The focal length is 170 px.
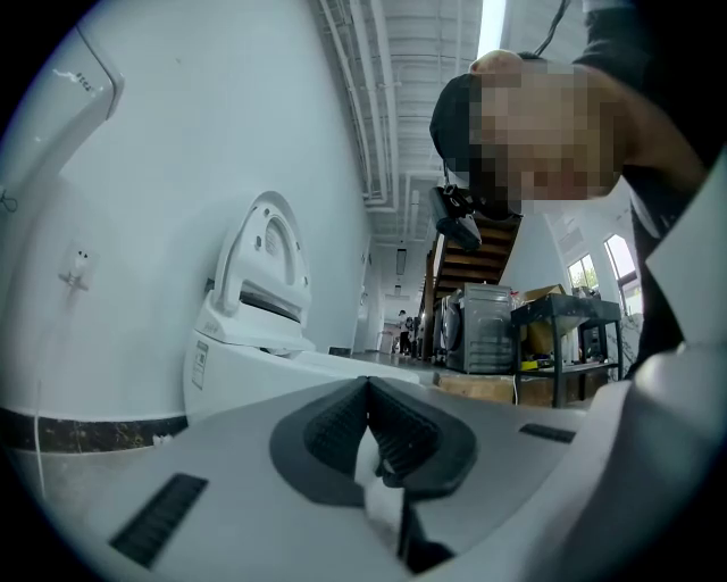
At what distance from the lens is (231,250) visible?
1.196 feet

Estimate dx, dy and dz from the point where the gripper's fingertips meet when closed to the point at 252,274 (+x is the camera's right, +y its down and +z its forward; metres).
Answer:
(-0.299, -0.103, 0.294)

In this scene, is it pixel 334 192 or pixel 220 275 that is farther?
pixel 334 192

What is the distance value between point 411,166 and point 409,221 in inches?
36.48

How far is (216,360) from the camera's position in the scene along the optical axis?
25.9cm

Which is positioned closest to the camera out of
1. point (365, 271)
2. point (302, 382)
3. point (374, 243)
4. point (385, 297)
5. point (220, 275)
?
point (302, 382)

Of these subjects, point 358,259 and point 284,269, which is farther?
point 358,259

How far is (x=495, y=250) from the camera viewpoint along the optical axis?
242.6 cm

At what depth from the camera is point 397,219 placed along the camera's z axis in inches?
113.10

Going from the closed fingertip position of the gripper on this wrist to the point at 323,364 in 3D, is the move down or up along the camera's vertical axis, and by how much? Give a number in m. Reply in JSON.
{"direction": "down", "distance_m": 0.184}

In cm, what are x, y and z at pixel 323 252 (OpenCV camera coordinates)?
(-31.3, -31.6, 130.0)

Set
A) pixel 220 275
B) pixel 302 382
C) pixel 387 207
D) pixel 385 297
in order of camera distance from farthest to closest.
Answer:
pixel 385 297
pixel 387 207
pixel 220 275
pixel 302 382

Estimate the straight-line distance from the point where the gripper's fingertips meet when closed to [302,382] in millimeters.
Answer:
195

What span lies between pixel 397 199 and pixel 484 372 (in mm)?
2358

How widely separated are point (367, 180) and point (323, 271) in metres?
1.58

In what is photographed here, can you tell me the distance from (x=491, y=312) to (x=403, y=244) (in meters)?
2.48

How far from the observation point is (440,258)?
2889mm

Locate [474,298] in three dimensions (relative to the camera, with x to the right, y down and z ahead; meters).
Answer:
(1.013, 0.048, 1.396)

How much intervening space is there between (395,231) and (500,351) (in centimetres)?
265.2

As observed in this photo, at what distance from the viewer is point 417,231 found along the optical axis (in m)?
3.08

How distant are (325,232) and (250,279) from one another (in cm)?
100.1

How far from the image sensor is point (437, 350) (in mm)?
2257

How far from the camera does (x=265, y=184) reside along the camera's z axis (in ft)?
2.06

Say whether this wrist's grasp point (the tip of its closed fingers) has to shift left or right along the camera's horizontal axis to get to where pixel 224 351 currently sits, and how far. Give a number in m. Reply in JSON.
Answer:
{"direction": "left", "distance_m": 0.271}

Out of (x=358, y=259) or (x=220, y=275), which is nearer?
(x=220, y=275)

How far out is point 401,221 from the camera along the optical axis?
2866 millimetres

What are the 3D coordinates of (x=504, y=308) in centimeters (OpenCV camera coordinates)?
(131.1, 14.4, 131.0)
